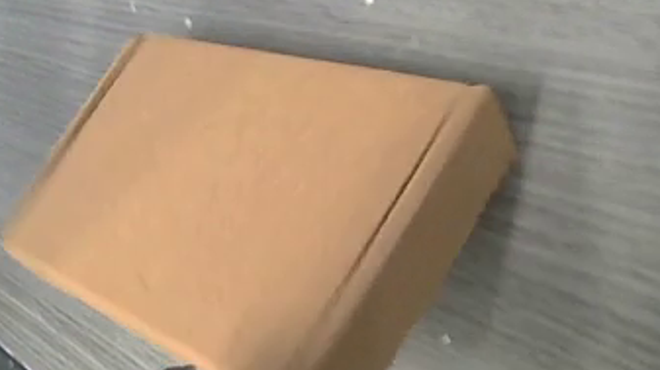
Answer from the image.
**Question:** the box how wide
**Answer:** 8.0 centimetres

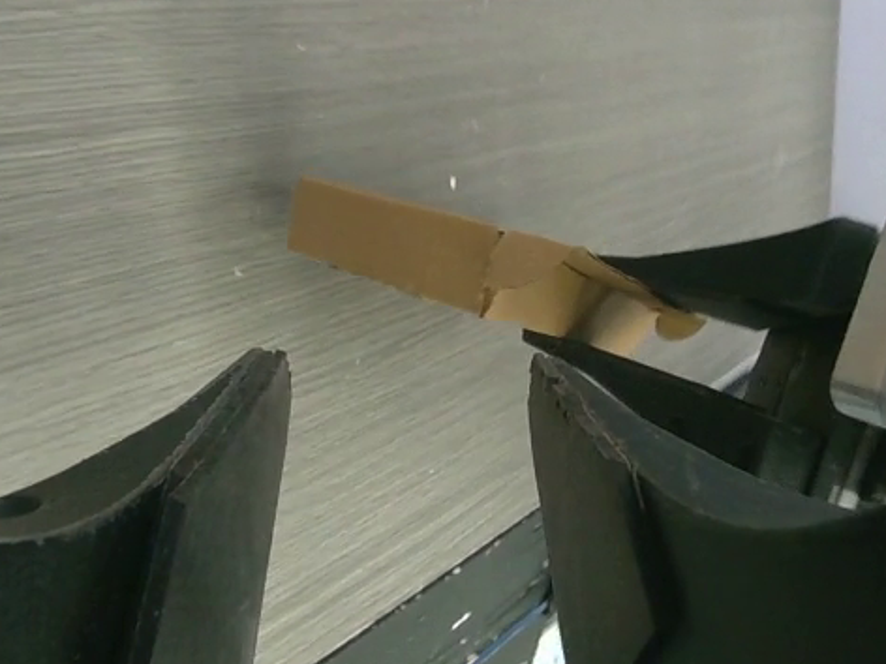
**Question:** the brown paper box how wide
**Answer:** 2.5 centimetres

